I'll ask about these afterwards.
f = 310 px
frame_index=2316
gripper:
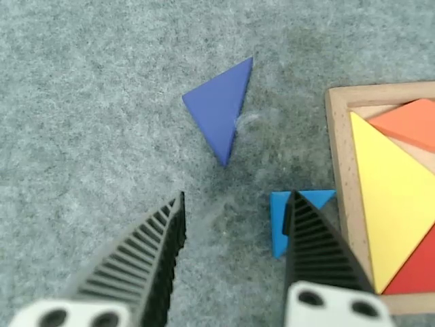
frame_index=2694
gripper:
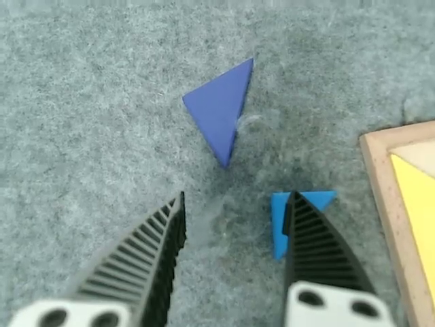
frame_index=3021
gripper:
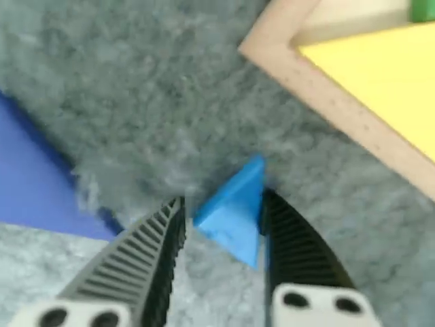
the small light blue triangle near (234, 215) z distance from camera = 10.9 centimetres
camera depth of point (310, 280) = 8.3 centimetres
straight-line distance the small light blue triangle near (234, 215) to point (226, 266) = 3.5 centimetres
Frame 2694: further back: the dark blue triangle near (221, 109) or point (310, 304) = the dark blue triangle near (221, 109)
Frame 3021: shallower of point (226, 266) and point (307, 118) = point (307, 118)
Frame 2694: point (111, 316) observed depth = 7.0 centimetres
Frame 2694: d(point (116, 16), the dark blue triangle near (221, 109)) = 9.5 centimetres
